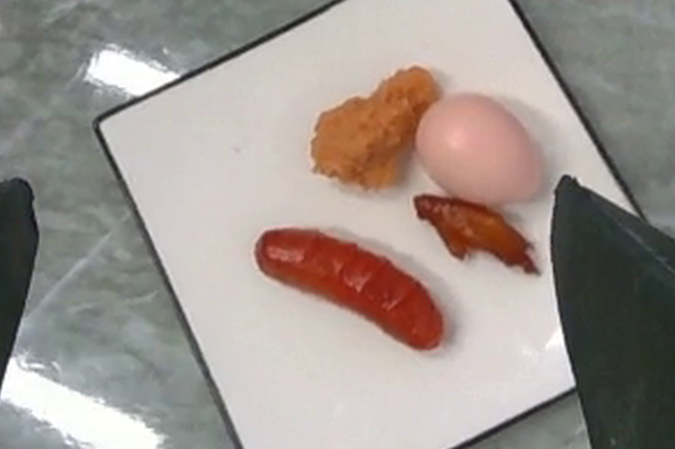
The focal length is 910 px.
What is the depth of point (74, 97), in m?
0.480
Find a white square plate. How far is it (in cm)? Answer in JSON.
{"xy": [335, 408], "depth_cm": 41.5}
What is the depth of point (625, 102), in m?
0.448
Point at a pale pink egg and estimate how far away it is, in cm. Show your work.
Location: (478, 153)
Opposite edges: (432, 106), (525, 199)
Size in the image = √((525 − 432)² + (199 − 106)²) = 132 px
Real size ≈ 5.9 cm
Depth = focal length × real size / size in the image = 910 × 5.9 / 132 = 40.7 cm
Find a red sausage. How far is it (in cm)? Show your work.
Location: (305, 259)
Opposite edges: (260, 235), (442, 324)
Size in the image = √((442 − 260)² + (324 − 235)²) = 203 px
Real size ≈ 9.2 cm
Depth = focal length × real size / size in the image = 910 × 9.2 / 203 = 41.2 cm
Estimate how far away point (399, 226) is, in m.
0.434
